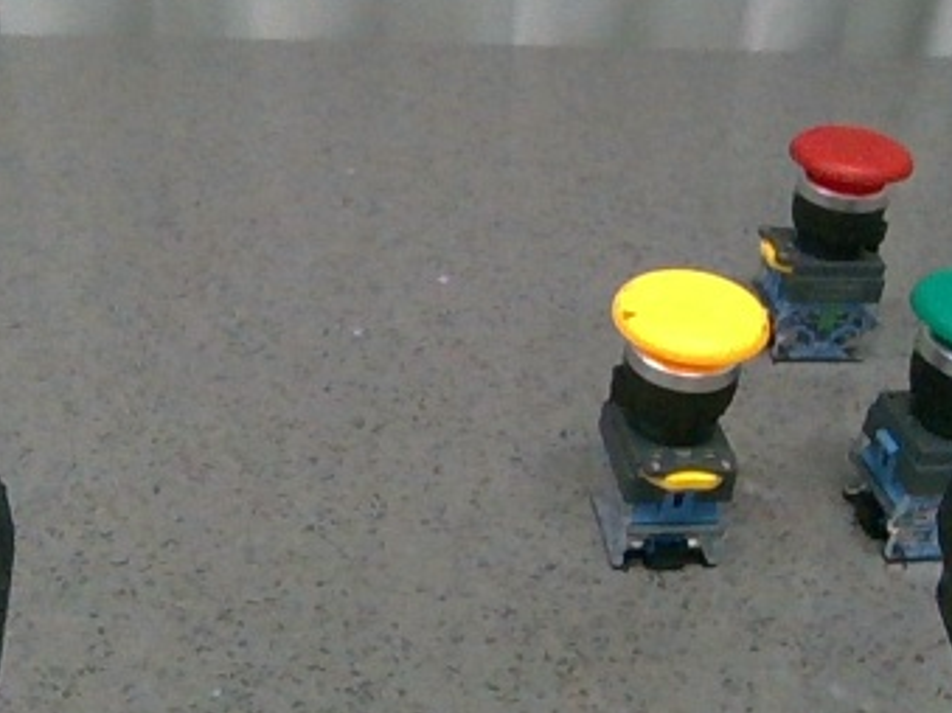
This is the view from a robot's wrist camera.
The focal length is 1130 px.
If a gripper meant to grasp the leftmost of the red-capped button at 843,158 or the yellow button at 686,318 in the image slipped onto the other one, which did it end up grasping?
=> the red-capped button
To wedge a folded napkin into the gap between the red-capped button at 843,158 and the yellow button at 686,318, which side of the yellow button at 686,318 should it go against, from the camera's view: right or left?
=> right
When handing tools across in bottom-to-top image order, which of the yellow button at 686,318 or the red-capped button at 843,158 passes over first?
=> the yellow button
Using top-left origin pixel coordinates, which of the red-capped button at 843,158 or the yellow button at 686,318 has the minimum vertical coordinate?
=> the red-capped button
